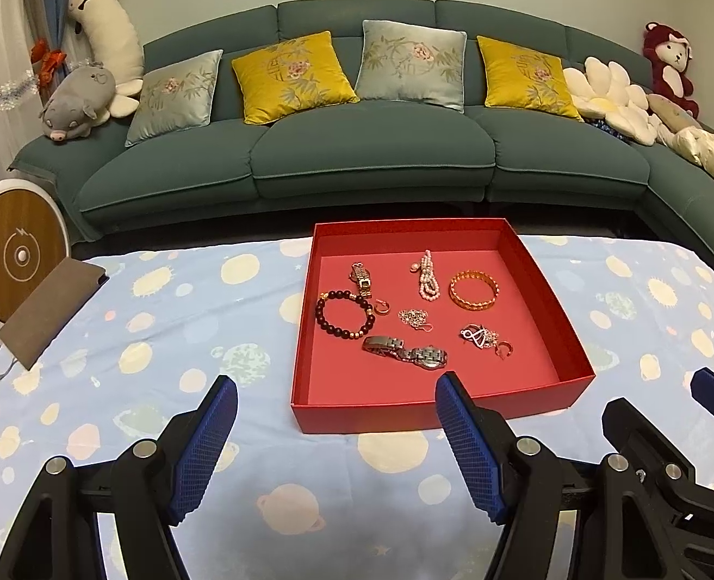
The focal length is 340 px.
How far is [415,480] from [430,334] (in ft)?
0.479

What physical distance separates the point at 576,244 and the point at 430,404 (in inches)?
14.78

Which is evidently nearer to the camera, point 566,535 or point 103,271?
point 566,535

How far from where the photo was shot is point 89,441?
22.7 cm

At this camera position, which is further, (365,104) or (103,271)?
(365,104)

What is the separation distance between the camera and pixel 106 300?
1.260 ft

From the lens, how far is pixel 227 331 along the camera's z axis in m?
0.335

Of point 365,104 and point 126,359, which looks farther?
point 365,104

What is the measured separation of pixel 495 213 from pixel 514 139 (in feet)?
0.924

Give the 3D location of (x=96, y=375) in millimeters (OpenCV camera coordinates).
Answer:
(-291, 96, 287)

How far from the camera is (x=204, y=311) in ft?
1.178

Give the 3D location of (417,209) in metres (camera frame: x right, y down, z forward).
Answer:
(0.220, -0.293, 1.188)

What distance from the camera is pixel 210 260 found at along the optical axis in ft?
1.412

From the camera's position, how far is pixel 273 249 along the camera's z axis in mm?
443

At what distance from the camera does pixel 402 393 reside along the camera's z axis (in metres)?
0.275

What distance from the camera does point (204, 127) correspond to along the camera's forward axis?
104.2cm

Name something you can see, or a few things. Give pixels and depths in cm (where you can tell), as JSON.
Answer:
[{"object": "silver watch", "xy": [401, 354], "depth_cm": 30.2}, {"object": "brown pouch", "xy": [45, 310]}, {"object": "pearl strand", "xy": [427, 275]}, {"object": "gold bangle", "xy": [473, 288]}, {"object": "small gold watch", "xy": [362, 278], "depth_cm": 37.2}, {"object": "red tray", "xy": [432, 411]}]

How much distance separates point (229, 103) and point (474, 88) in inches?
38.90
